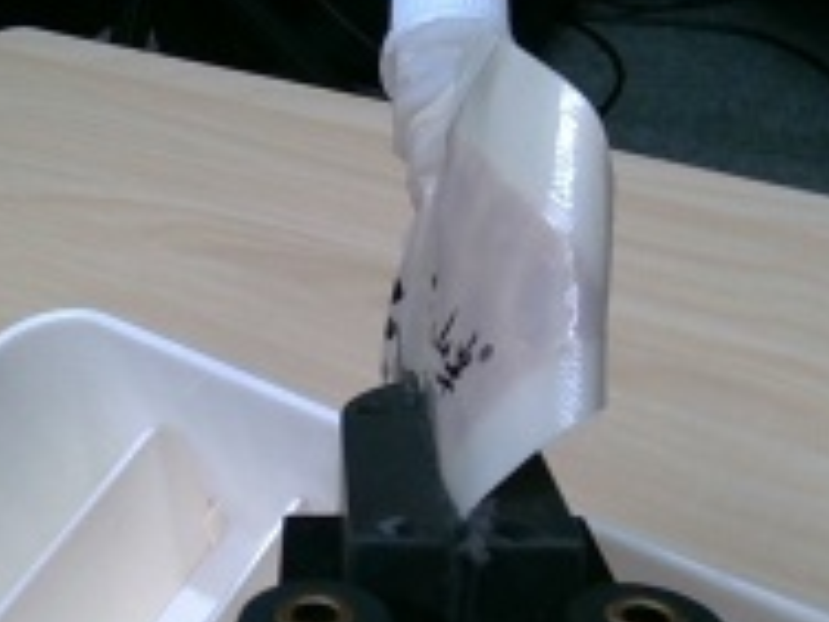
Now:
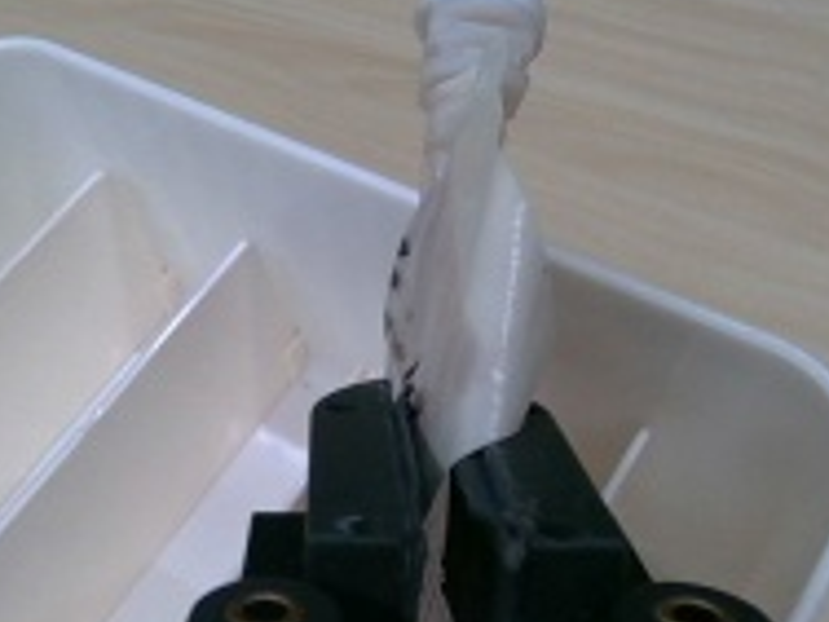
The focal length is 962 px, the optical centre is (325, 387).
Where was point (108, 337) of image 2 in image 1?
[157, 575]
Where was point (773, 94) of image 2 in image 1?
[778, 302]
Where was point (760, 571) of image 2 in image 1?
out of view
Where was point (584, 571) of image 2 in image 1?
on the gripper
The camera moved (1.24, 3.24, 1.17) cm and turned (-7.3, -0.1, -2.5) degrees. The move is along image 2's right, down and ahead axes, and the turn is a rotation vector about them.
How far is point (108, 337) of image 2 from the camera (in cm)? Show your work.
Match in image 1: (157, 575)
Lens distortion: small
Without the rotation = (157, 575) rotated by (7.3, 0.1, 2.5) degrees = (156, 443)
Parallax in y = 443 - 337 = 106 px
Pixels from centre = 443 - 387 = 56 px
Depth = (focal length * move down - pixels from centre * move ahead) / parallax = (962 * 3.24 - 56 * 1.17) / 106 = (3116.88 - 65.52) / 106 = 3051.36 / 106 = 28.8 cm
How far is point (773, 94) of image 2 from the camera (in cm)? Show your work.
Match in image 1: (778, 302)
Lens distortion: small
Without the rotation = (778, 302) rotated by (7.3, 0.1, 2.5) degrees = (794, 197)
Parallax in y = 197 - 94 = 103 px
Pixels from centre = 197 - 387 = -190 px
Depth = (focal length * move down - pixels from centre * move ahead) / parallax = (962 * 3.24 - (-190) * 1.17) / 103 = (3116.88 - (-222.3)) / 103 = 3339.18 / 103 = 32.4 cm
